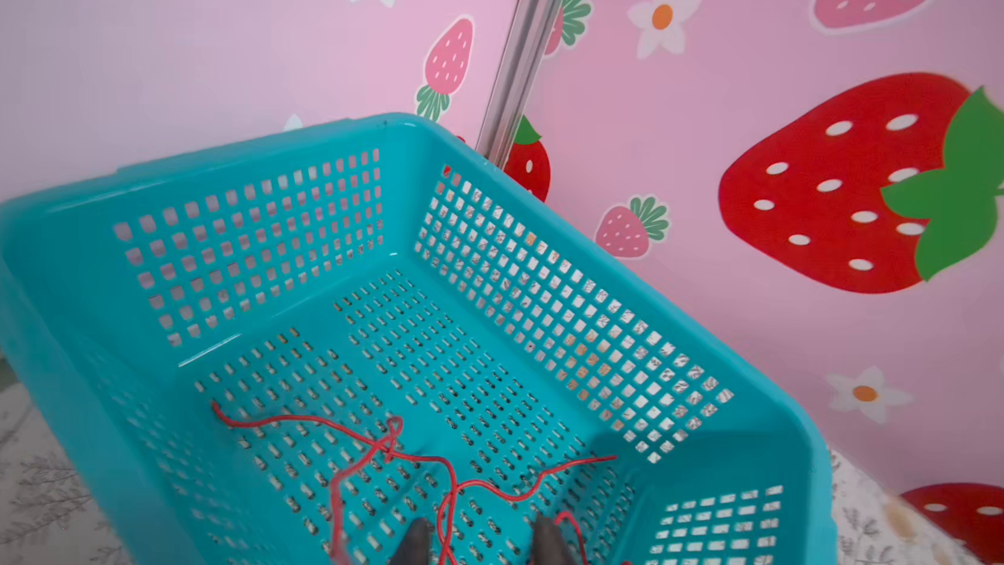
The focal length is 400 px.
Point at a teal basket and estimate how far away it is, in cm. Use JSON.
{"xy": [274, 140], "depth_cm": 24.1}
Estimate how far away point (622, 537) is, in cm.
26.0
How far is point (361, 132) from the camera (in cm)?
27.7
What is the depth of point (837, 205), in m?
0.349
